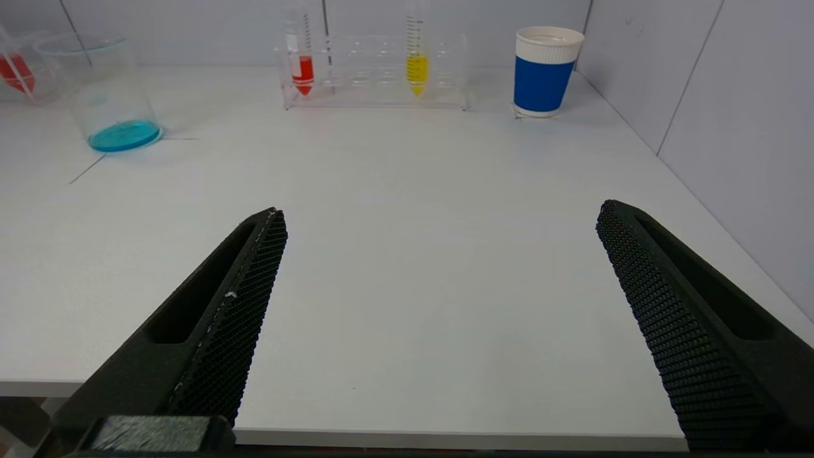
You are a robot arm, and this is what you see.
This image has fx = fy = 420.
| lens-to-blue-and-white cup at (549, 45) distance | 45.5 centimetres |
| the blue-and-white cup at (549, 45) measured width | 6.3 centimetres |
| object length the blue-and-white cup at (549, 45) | 10.9 centimetres |
